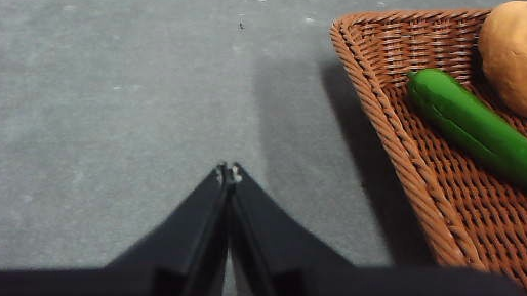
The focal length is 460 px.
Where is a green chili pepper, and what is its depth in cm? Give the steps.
Pixel: (449, 107)
Edge pixels: (466, 151), (496, 113)
Apparent size = sqrt((496 - 466)^2 + (151 - 113)^2) = 48 px
Real size ≈ 3.0 cm
Distance = focal length * real size / apparent size = 460 * 3.0 / 48 = 28.8 cm
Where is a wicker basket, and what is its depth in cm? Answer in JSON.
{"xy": [481, 224], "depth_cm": 25.7}
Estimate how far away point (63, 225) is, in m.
0.277
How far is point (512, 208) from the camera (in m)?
0.267
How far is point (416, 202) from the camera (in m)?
0.208
